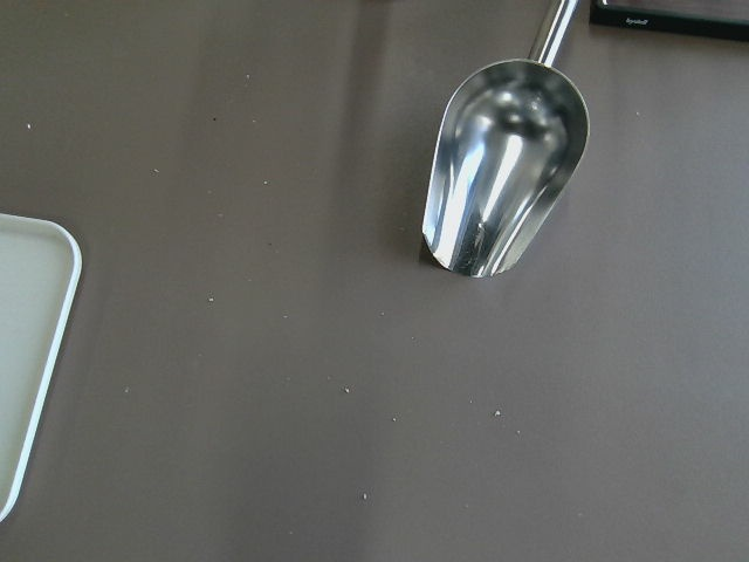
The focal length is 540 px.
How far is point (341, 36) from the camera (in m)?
0.43
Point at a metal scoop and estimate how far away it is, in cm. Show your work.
Location: (503, 186)
Endpoints: (447, 103), (576, 167)
Size in the image = sqrt((576 - 447)^2 + (167 - 103)^2) = 144 px
Physical size ≈ 9.7 cm
Depth = focal length * physical size / size in the image = 540 * 9.7 / 144 = 36.4 cm
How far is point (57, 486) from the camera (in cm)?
36.6
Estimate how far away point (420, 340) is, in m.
0.38
